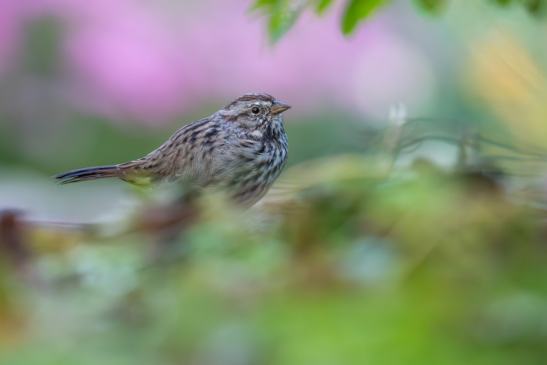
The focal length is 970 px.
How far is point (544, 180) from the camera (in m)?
0.718
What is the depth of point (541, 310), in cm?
55.3
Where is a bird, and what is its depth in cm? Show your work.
Pixel: (212, 153)
Opposite edges: (59, 183), (286, 137)
Size in the image = √((286 − 59)² + (183 − 137)²) = 232 px
Real size ≈ 12.3 cm
Depth = focal length × real size ÷ size in the image = 970 × 12.3 ÷ 232 = 51.4 cm
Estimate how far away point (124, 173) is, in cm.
50.0
